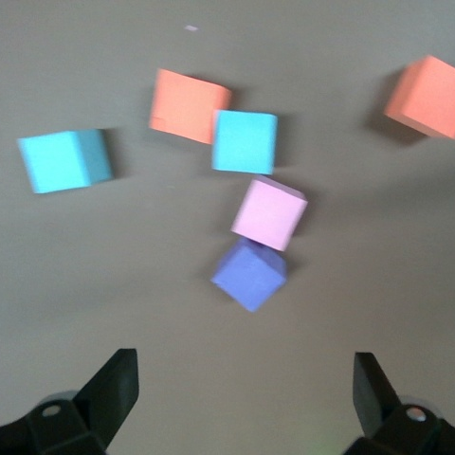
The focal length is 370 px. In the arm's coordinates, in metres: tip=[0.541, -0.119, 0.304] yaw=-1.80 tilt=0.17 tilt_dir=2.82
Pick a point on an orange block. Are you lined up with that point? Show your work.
Orange block: at (187, 103)
Where the gripper would land: (263, 229)
Gap right in the image ≈ -0.074 m
Gap up in the image ≈ 0.136 m
Image right, in the arm's axes = (cos(yaw), sin(yaw)) = (cos(-1.80), sin(-1.80)) = (-0.227, -0.974)
Image up, in the arm's axes = (-sin(yaw), cos(yaw)) = (0.974, -0.227)
Move = gap right · image right + gap up · image up = -0.074 · (-0.227, -0.974) + 0.136 · (0.974, -0.227) = (0.149, 0.041) m
Goal = tip + move = (0.541, -0.119) + (0.149, 0.041) = (0.690, -0.078) m
Distance to move = √(0.149² + 0.041²) = 0.155 m
Lined up (within 0.02 m)? 0.155 ≥ 0.02, so no
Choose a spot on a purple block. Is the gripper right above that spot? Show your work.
Purple block: at (250, 272)
Where the gripper would land: (263, 229)
Gap right in the image ≈ -0.017 m
Gap up in the image ≈ -0.051 m
Image right, in the arm's axes = (cos(yaw), sin(yaw)) = (cos(-1.80), sin(-1.80)) = (-0.227, -0.974)
Image up, in the arm's axes = (-sin(yaw), cos(yaw)) = (0.974, -0.227)
Move = gap right · image right + gap up · image up = -0.017 · (-0.227, -0.974) + (-0.051) · (0.974, -0.227) = (-0.046, 0.028) m
Goal = tip + move = (0.541, -0.119) + (-0.046, 0.028) = (0.495, -0.091) m
Distance to move = √((-0.046)² + 0.028²) = 0.054 m
Lined up (within 0.02 m)? 0.054 ≥ 0.02, so no
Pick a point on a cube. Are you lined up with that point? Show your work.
Cube: at (64, 160)
Where the gripper would land: (263, 229)
Gap right in the image ≈ -0.209 m
Gap up in the image ≈ 0.082 m
Image right, in the arm's axes = (cos(yaw), sin(yaw)) = (cos(-1.80), sin(-1.80)) = (-0.227, -0.974)
Image up, in the arm's axes = (-sin(yaw), cos(yaw)) = (0.974, -0.227)
Move = gap right · image right + gap up · image up = -0.209 · (-0.227, -0.974) + 0.082 · (0.974, -0.227) = (0.127, 0.185) m
Goal = tip + move = (0.541, -0.119) + (0.127, 0.185) = (0.668, 0.066) m
Distance to move = √(0.127² + 0.185²) = 0.224 m
Lined up (within 0.02 m)? 0.224 ≥ 0.02, so no
